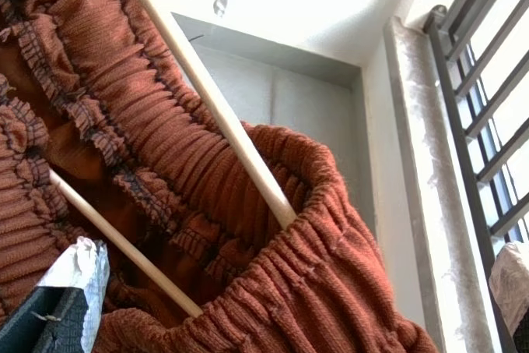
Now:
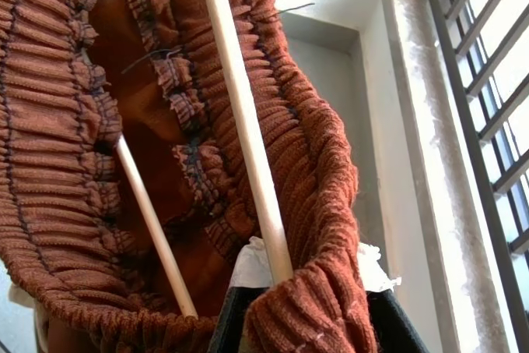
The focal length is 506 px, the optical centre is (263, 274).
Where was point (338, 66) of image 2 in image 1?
[339, 101]
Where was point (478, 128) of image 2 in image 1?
[477, 170]
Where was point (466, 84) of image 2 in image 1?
[465, 125]
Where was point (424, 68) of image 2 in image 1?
[424, 107]
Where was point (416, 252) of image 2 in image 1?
[411, 293]
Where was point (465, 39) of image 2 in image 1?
[465, 80]
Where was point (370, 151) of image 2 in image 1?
[368, 187]
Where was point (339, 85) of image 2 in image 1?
[339, 119]
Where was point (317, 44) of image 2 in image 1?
[319, 79]
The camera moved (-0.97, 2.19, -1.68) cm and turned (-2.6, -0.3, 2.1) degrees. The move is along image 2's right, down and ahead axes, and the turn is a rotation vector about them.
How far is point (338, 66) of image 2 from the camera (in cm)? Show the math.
In image 1: (339, 101)
Lens distortion: small
Corrected for the turn = (339, 101) rotated by (2.6, 0.3, -2.1) degrees = (336, 72)
Disparity in y = 72 − 66 = 6 px, too small to triangulate
Estimated depth ≈ 146.7 cm
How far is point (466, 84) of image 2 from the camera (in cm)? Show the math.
In image 1: (465, 125)
Lens distortion: small
Corrected for the turn = (465, 125) rotated by (2.6, 0.3, -2.1) degrees = (465, 92)
Disparity in y = 92 − 84 = 8 px, too small to triangulate
Estimated depth ≈ 102.9 cm
